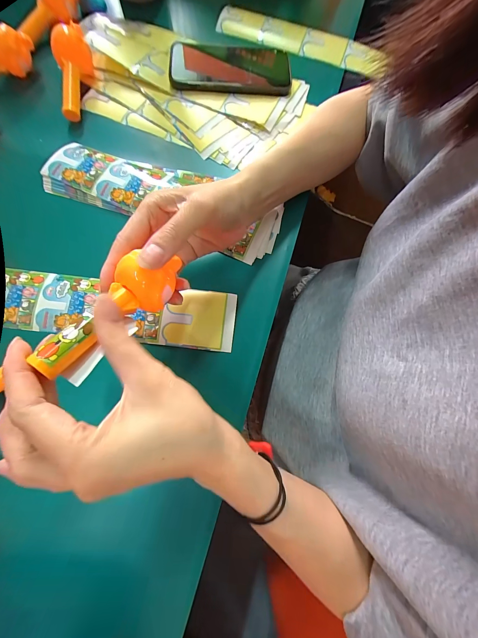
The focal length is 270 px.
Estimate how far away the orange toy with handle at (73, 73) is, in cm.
33.8
